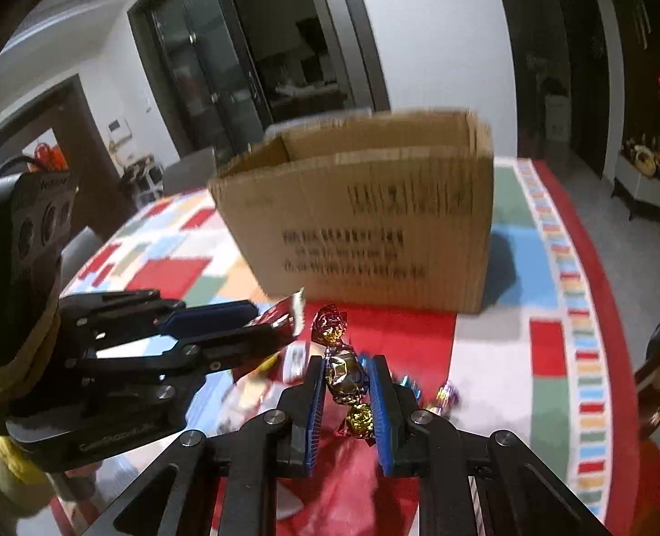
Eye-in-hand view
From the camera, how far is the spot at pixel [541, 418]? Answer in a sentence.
The spot at pixel [541, 418] has a depth from the camera of 5.5 inches.
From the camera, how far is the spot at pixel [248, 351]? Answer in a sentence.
The spot at pixel [248, 351] has a depth from the camera of 4.9 inches.
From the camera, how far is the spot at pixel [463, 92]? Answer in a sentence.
The spot at pixel [463, 92] has a depth from the camera of 37.7 inches.
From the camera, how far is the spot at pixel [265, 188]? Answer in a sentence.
The spot at pixel [265, 188] has a depth from the camera of 8.1 inches.
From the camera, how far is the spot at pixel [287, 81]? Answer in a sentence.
The spot at pixel [287, 81] has a depth from the camera of 129.1 inches.
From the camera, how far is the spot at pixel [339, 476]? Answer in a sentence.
The spot at pixel [339, 476] has a depth from the camera of 6.2 inches.
